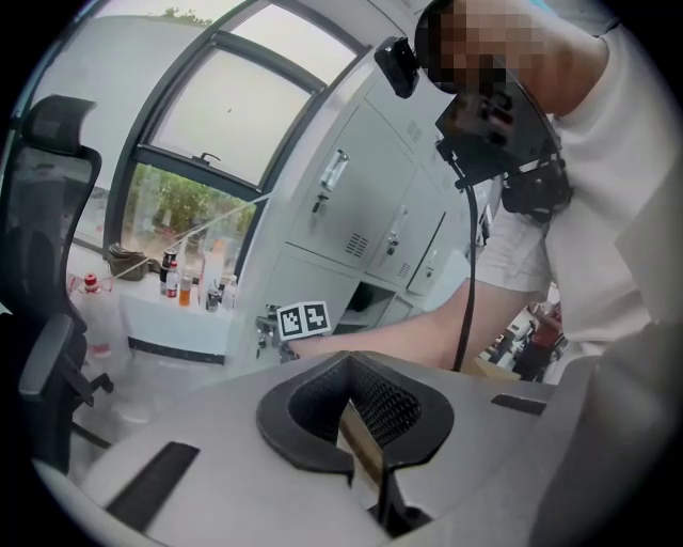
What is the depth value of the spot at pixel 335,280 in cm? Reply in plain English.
Approximately 51.3cm.
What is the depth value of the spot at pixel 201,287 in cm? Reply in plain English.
Approximately 71.9cm.
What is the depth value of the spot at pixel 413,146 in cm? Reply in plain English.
Approximately 45.4cm.
